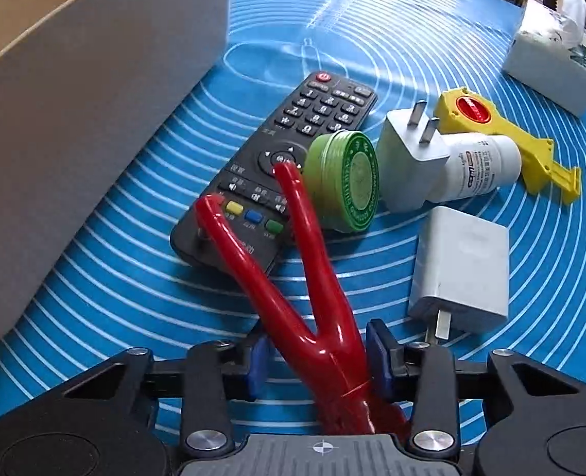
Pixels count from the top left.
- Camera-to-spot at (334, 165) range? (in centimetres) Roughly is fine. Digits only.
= 16
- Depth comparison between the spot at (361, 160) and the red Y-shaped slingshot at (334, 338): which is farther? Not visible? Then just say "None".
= spot at (361, 160)
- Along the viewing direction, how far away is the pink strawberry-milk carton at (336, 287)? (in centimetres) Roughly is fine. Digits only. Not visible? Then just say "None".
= None
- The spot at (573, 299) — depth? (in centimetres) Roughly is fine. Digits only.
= 18
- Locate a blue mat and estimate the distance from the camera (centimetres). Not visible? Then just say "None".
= (376, 22), 32 centimeters
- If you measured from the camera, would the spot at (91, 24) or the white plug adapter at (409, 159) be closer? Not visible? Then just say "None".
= spot at (91, 24)
